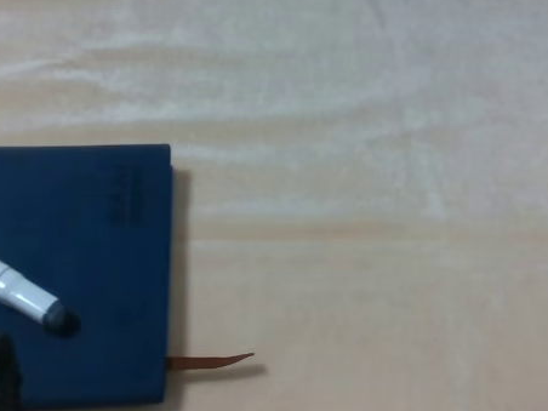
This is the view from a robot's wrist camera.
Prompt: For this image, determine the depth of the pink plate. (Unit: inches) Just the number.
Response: Can't see any pink plate

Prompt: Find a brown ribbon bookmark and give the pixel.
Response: (207, 363)

